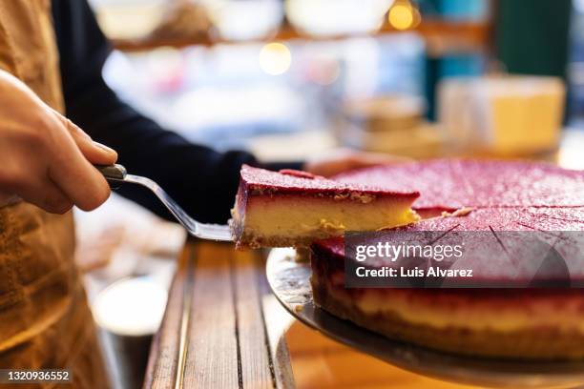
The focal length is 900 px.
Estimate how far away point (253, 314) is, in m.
0.622
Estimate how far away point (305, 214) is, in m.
0.558
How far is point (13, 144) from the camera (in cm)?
46.6
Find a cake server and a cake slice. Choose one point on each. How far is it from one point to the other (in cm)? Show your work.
Cake server: at (168, 202), depth ≈ 56.0 cm
Cake slice: at (310, 209), depth ≈ 55.8 cm
Offset in the image plane ≈ 8.9 cm
Depth offset = 56.0 - 55.8 = 0.2 cm
Straight-line distance = √(offset in the image plane² + depth offset²) = √(8.9² + 0.2²) = 8.9 cm
